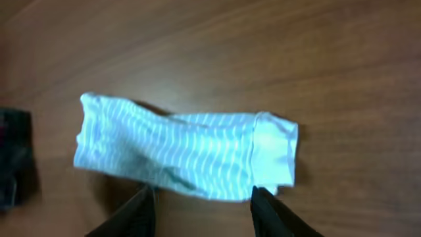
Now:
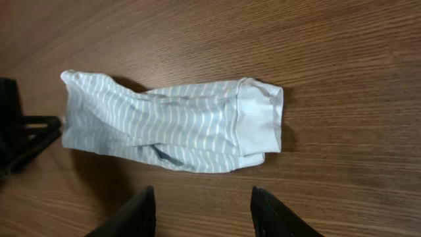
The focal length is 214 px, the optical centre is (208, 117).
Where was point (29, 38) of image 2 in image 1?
[48, 75]
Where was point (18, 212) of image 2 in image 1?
out of view
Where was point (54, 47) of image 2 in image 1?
[70, 85]
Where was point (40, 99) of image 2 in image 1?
[51, 132]
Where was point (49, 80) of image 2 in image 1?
[62, 115]
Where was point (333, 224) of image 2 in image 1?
out of view
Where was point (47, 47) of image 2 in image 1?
[64, 84]
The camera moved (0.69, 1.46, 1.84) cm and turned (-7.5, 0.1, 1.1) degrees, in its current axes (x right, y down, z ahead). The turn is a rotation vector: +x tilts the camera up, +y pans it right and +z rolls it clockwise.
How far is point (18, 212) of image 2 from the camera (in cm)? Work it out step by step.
In image 1: out of view, so can't triangulate
Estimated depth: about 43.5 cm
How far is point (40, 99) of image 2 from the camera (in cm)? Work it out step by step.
In image 1: (51, 132)
Lens distortion: small
With the camera's turn undone = (51, 132) rotated by (7.5, -0.1, -1.1) degrees = (51, 107)
Disparity in x = 51 - 40 = 11 px
Pixels from centre = 51 - 208 = -157 px
Depth = (focal length * move right - pixels from centre * move ahead) / disparity = (214 * 0.69 - (-157) * 1.84) / 11 = (147.66 - (-288.88)) / 11 = 436.54 / 11 = 39.7 cm
